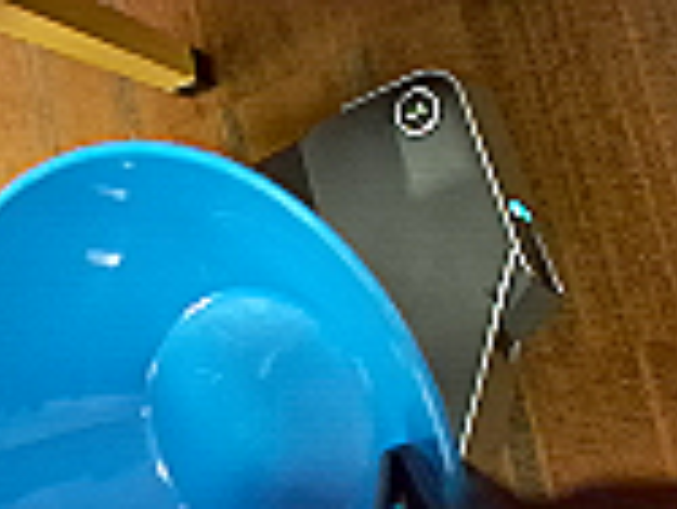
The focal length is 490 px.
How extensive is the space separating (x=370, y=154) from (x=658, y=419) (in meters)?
0.578

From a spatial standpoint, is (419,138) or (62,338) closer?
(62,338)

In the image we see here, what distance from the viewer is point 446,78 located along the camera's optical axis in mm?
567

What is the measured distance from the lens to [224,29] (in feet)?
3.462

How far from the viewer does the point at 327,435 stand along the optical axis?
0.168m

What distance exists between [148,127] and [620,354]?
1087mm

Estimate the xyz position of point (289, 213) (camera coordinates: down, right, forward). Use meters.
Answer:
(-0.011, -0.013, 0.135)

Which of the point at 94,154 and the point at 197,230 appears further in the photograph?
the point at 197,230

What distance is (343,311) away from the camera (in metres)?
0.153

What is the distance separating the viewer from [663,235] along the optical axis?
69.8 centimetres

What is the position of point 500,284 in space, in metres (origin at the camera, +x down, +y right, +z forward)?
(0.032, 0.176, 0.526)

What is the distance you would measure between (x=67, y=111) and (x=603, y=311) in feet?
4.458

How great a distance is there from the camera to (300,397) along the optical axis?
6.88 inches

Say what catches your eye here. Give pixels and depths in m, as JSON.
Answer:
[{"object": "big blue bowl", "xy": [148, 349], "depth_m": 0.200}, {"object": "wood floor", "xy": [658, 203], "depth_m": 0.699}]

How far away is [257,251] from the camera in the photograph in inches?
6.47

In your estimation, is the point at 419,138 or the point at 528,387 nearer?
the point at 419,138

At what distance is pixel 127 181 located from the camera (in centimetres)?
15.2

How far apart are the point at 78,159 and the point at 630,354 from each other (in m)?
0.797
